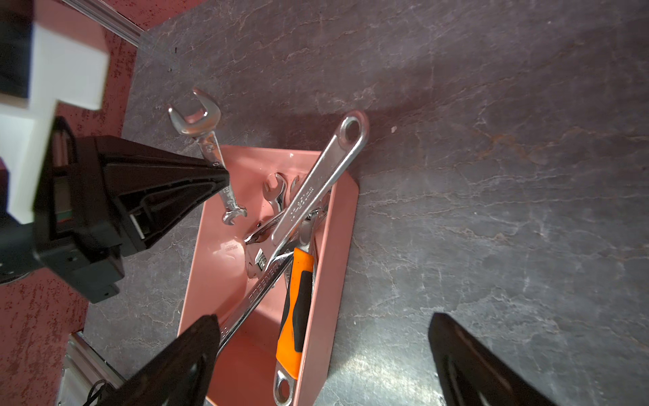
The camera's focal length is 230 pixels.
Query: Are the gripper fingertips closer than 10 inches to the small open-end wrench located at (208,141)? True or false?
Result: True
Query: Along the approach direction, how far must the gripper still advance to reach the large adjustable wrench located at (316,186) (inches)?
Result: About 5 inches
